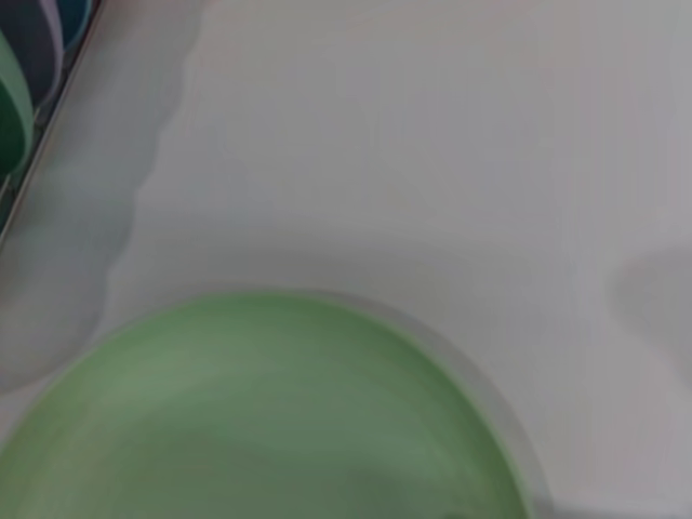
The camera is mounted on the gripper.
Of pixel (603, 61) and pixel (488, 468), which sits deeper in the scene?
Pixel (603, 61) is further.
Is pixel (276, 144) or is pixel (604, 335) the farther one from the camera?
It's pixel (276, 144).
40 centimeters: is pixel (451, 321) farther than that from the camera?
No.
